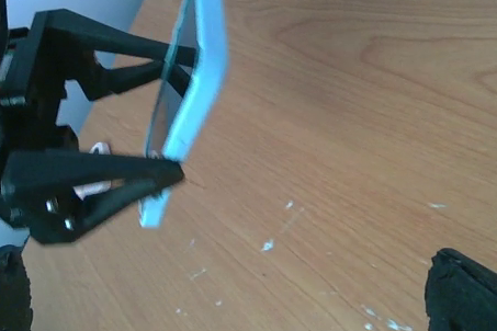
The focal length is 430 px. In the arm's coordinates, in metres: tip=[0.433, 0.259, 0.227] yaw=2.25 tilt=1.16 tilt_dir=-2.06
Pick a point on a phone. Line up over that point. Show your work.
Phone: at (168, 138)
Going straight down, the gripper lands at: (495, 319)
Offset right in the image ≈ -0.080 m
Offset up in the image ≈ 0.076 m
Image right, in the arm's axes = (cos(yaw), sin(yaw)) = (cos(2.25), sin(2.25)) = (-0.628, 0.778)
Image up, in the arm's axes = (-sin(yaw), cos(yaw)) = (-0.778, -0.628)
Move = offset right · image right + offset up · image up = -0.080 · (-0.628, 0.778) + 0.076 · (-0.778, -0.628) = (-0.009, -0.110) m
Goal = tip + move = (0.433, 0.259) + (-0.009, -0.110) = (0.424, 0.149) m
Length of the move = √((-0.009)² + (-0.110)²) = 0.110 m
Lined up before the move (within 0.02 m)? 0.110 ≥ 0.02, so no
